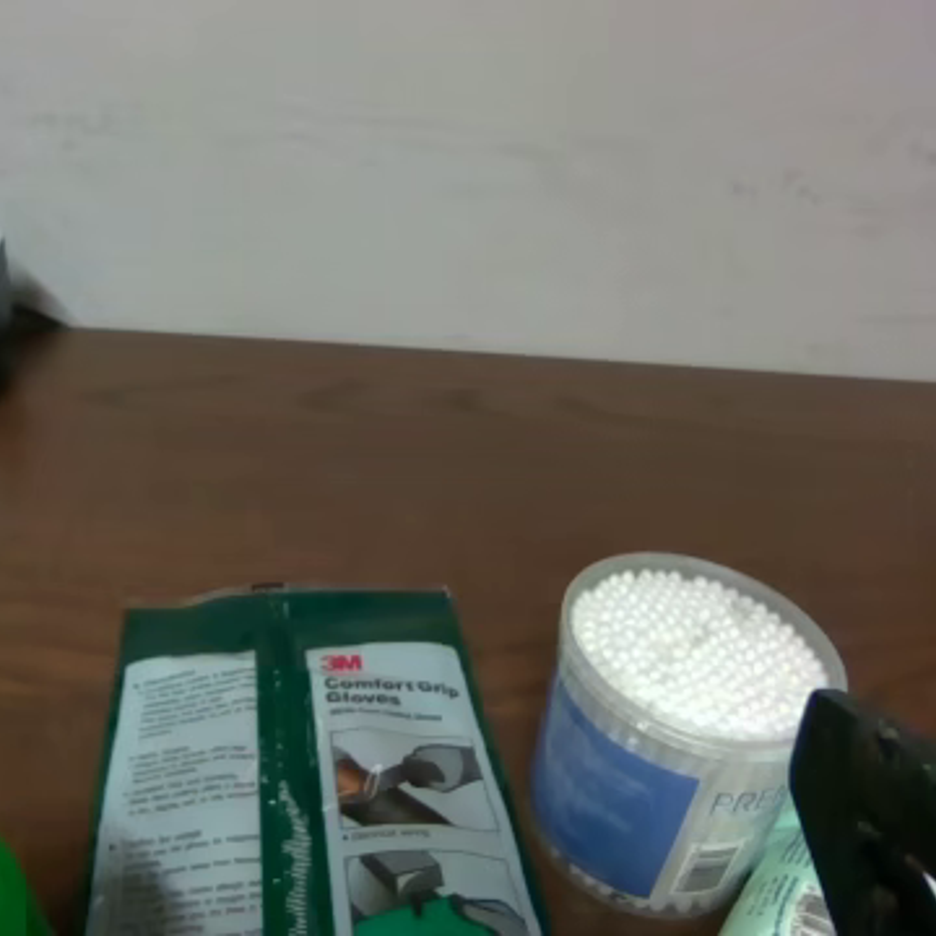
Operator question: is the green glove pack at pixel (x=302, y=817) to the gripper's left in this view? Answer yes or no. Yes
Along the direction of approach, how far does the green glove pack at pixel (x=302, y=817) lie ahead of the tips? Roughly 11.8 cm.
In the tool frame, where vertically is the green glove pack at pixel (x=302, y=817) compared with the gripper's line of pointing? Target offset 13.5 cm down.
